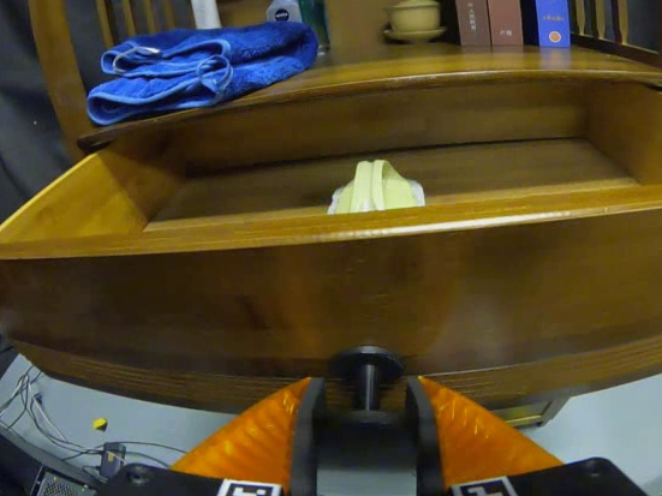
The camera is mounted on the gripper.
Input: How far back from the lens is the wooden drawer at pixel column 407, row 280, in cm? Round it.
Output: Roughly 12 centimetres.
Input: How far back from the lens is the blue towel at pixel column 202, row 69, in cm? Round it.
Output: Roughly 26 centimetres.
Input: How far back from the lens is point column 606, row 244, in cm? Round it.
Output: Roughly 10 centimetres.
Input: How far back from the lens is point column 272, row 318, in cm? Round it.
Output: Roughly 14 centimetres.
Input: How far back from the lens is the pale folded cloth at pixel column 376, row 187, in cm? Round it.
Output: Roughly 25 centimetres.
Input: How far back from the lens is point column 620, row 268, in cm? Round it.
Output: Roughly 11 centimetres.
